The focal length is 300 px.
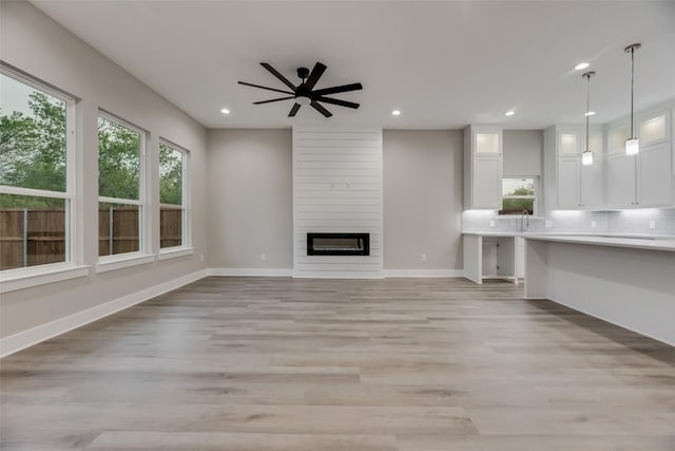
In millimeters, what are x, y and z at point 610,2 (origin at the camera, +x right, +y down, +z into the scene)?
(2242, -1830, 2475)

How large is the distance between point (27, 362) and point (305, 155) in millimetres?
4537

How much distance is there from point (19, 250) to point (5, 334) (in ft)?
2.25

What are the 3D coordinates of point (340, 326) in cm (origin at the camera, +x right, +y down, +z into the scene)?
(3, 101, 299)

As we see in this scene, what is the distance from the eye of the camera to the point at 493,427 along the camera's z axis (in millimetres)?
1507

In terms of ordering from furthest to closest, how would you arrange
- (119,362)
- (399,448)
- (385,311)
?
(385,311) → (119,362) → (399,448)

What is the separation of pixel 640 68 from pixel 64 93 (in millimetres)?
6238

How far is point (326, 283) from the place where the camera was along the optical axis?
17.0 ft

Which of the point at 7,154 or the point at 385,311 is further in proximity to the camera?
the point at 385,311

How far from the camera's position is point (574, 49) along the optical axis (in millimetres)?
3123

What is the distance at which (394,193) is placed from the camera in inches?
235

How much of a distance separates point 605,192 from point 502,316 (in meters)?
4.23

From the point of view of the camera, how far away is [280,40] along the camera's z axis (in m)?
3.01

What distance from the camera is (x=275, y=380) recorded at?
1947 millimetres

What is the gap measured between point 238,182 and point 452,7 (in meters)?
4.61

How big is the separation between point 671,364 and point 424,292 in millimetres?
2623

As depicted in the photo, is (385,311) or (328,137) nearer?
(385,311)

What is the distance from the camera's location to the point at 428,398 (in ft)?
5.73

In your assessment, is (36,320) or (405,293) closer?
(36,320)

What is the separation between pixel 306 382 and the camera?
6.30 ft

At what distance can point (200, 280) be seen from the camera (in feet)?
17.7

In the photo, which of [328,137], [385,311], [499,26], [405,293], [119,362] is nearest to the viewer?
[119,362]

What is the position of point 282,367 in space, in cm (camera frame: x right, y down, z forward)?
(-39, 100, 213)
